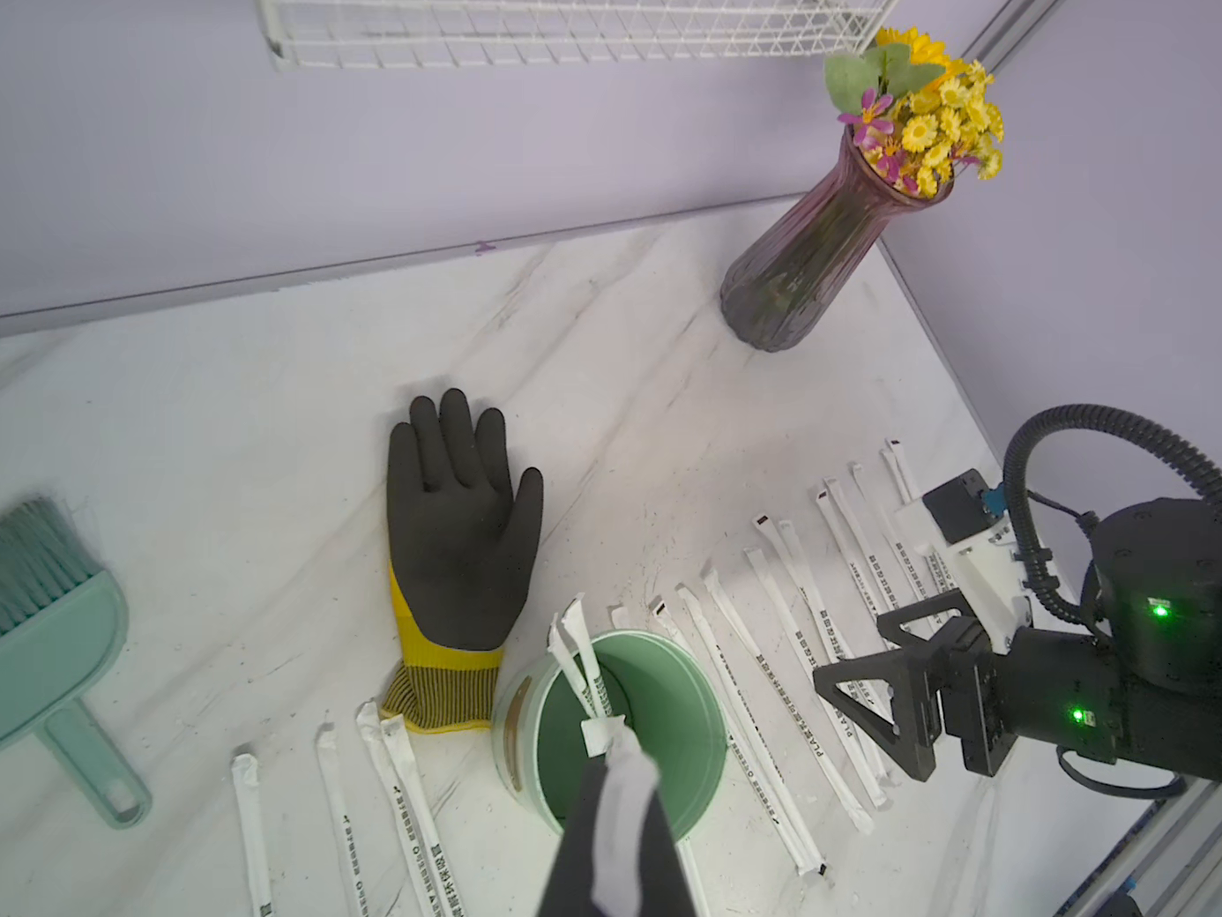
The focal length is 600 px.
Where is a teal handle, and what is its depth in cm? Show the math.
Location: (74, 737)
Endpoints: (55, 712), (137, 821)
Size in the image = sqrt((137 - 55)**2 + (821 - 712)**2) = 136 px
True size ~ 7.8 cm
Distance from the camera = focal length * true size / size in the image = 600 * 7.8 / 136 = 34.4 cm
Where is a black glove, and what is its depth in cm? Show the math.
Location: (462, 531)
Endpoints: (390, 558), (533, 563)
Size in the image = sqrt((533 - 390)**2 + (563 - 558)**2) = 143 px
True size ~ 10.1 cm
Distance from the camera = focal length * true size / size in the image = 600 * 10.1 / 143 = 42.4 cm
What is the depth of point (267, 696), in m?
0.391
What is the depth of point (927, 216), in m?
0.743
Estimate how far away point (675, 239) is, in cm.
64.1
